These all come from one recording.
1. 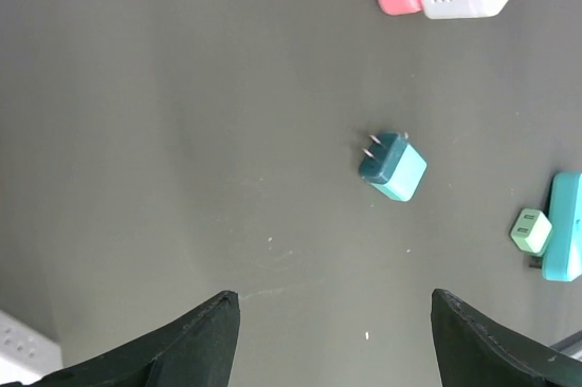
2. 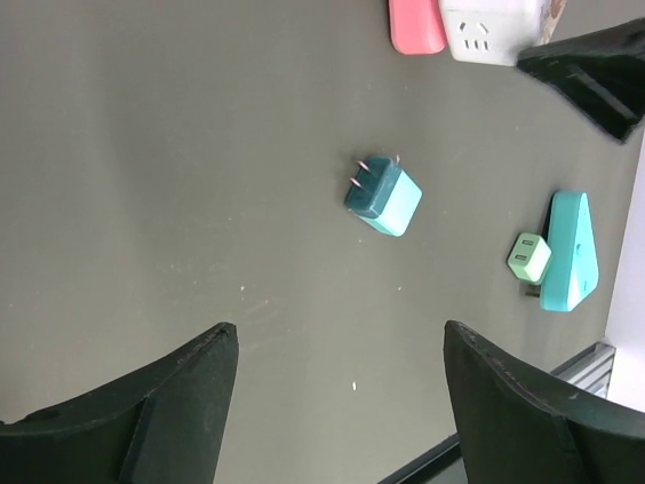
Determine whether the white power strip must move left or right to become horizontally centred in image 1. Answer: right
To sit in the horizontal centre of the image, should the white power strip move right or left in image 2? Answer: left
